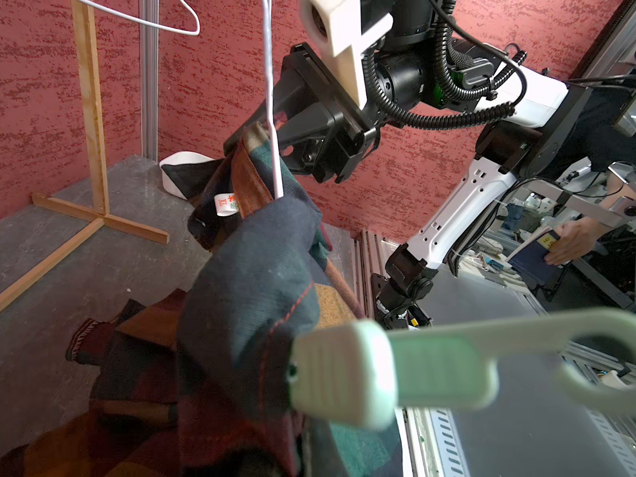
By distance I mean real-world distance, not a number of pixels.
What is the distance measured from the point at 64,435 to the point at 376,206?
809 millimetres

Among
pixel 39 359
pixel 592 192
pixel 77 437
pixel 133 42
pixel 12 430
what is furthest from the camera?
pixel 592 192

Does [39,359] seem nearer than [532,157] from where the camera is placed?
Yes

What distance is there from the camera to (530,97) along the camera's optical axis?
1.232ft

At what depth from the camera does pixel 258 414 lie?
66 millimetres

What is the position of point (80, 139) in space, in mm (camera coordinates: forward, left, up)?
(554, 543, 211)

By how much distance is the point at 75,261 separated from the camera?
428mm

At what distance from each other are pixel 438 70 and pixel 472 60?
36mm

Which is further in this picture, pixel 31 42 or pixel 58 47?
pixel 58 47

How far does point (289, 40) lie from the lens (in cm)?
65.9

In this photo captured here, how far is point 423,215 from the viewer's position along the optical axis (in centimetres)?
86.8

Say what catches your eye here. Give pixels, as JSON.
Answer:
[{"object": "pale mint clothespin", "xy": [407, 372]}]

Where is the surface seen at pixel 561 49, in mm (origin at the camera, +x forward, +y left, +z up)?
(649, -533, 391)

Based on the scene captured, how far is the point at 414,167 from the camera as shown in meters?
0.795

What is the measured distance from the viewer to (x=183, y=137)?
0.796 meters

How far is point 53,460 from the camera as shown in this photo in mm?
169

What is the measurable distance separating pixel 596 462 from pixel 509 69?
25.18 inches

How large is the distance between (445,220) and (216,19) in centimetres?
69.7
